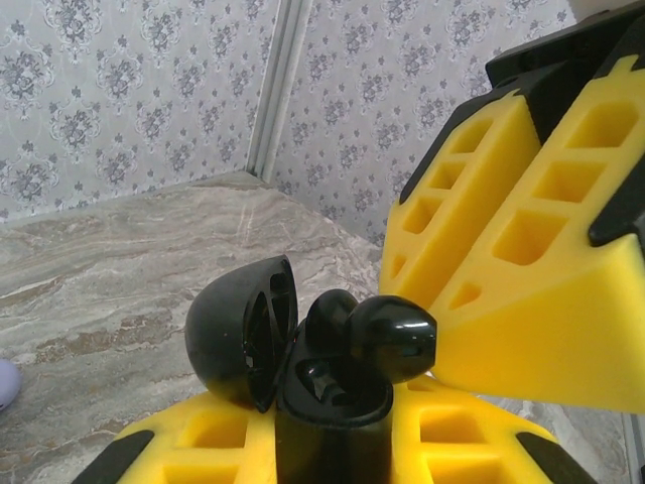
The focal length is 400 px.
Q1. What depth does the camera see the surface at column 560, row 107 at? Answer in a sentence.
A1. The surface at column 560, row 107 sits 0.095 meters from the camera.

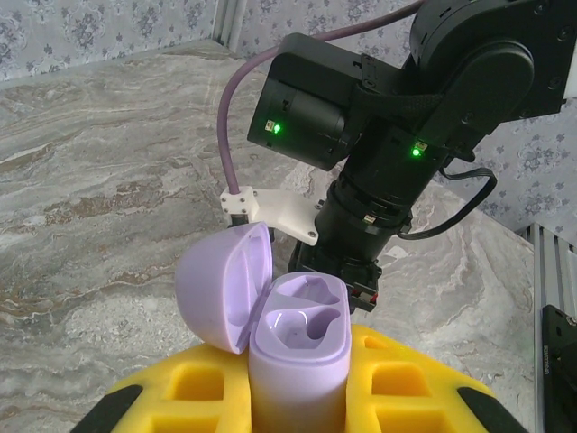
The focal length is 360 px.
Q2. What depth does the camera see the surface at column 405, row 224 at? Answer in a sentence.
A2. The surface at column 405, row 224 sits 0.256 meters from the camera.

